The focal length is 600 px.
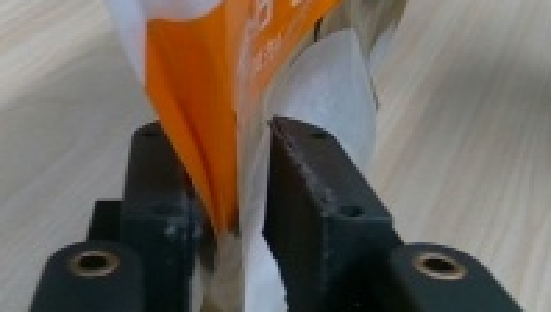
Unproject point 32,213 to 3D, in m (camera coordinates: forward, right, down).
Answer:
(0.189, -0.080, 0.019)

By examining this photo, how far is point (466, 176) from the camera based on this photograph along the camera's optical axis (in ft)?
0.878

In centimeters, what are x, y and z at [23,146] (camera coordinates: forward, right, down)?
(20.4, -9.0, -0.3)

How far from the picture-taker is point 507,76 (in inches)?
12.79

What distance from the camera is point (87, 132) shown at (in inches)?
8.53

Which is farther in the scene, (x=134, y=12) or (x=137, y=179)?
(x=137, y=179)

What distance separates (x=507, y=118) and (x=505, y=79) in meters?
0.029

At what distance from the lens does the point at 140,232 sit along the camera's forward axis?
0.243 feet

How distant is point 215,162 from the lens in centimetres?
7.5

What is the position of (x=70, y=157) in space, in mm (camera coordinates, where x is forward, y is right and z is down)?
(208, -73, 1)

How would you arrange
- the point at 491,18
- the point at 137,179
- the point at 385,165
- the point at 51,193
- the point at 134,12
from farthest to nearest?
the point at 491,18 → the point at 385,165 → the point at 51,193 → the point at 137,179 → the point at 134,12

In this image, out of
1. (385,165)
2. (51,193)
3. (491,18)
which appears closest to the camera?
(51,193)

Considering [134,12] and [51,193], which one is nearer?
[134,12]

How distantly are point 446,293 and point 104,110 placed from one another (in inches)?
7.10

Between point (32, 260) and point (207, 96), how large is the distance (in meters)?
0.137

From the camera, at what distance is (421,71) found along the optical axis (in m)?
0.305

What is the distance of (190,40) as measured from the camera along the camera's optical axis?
62 millimetres

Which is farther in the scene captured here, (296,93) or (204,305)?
(296,93)

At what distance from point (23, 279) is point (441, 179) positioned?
16.9 cm

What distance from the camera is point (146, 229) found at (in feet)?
0.242

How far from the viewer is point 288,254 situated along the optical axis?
90 mm

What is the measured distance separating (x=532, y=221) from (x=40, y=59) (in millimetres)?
209
